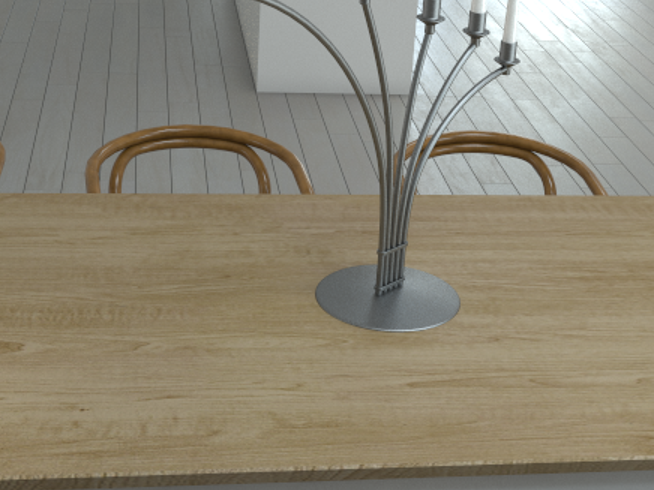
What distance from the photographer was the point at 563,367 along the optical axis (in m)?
2.23

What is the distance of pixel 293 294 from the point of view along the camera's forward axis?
2.42 m

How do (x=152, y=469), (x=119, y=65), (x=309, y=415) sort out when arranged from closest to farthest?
(x=152, y=469)
(x=309, y=415)
(x=119, y=65)

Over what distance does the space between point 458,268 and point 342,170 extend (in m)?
2.63

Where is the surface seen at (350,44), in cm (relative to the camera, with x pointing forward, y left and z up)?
(593, -10, 90)

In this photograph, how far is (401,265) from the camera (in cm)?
242

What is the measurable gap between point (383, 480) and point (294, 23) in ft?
13.4

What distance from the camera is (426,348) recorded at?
2.26m

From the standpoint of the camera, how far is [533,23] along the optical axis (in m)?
7.36

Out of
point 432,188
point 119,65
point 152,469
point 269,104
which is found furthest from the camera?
point 119,65

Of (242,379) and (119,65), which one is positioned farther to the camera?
(119,65)

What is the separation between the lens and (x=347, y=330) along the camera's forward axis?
2306 millimetres

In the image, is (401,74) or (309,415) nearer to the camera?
(309,415)

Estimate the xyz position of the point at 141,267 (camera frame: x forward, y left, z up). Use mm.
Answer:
(2484, 342, -41)

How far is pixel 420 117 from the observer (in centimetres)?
578

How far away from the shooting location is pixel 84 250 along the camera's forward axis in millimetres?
2535

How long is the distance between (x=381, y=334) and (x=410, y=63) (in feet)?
12.6

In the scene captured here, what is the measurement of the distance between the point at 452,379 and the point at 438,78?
4278 mm

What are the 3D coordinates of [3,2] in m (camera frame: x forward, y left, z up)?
(7.08, 1.72, 1.29)

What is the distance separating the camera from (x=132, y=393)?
2083 millimetres

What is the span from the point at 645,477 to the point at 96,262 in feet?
3.50

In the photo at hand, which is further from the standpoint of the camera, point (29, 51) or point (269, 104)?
point (29, 51)

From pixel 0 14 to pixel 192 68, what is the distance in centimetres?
128
